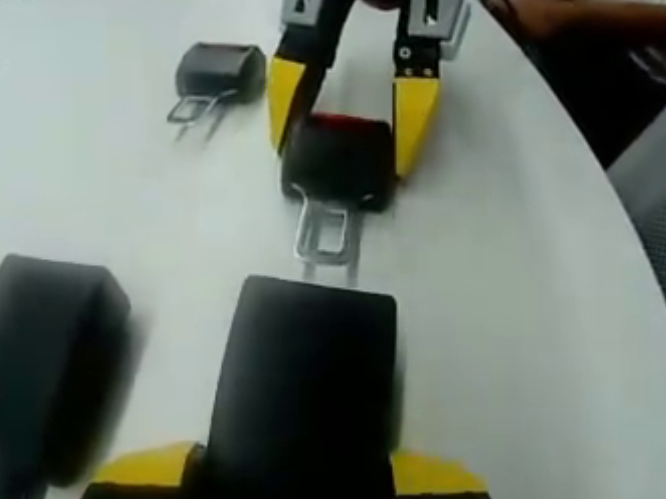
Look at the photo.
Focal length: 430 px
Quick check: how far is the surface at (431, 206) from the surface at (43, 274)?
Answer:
17.0 cm
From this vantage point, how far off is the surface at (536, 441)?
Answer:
13.0 cm
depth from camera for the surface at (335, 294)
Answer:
12.2 cm
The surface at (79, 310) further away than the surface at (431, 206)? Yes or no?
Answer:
no
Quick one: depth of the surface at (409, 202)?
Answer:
20.4 cm
